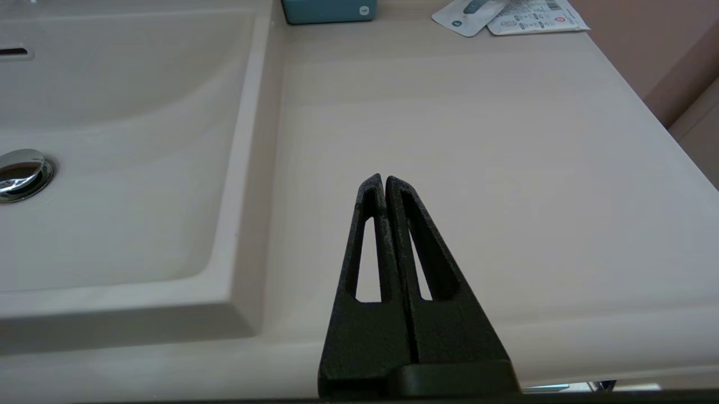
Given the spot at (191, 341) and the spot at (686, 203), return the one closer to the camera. The spot at (191, 341)
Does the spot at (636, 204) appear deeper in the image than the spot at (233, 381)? Yes
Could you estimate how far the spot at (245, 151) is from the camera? 269 mm
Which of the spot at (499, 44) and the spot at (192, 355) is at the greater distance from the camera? The spot at (499, 44)
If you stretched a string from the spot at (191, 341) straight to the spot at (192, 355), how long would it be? 9 mm
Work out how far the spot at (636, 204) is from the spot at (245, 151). 322 mm
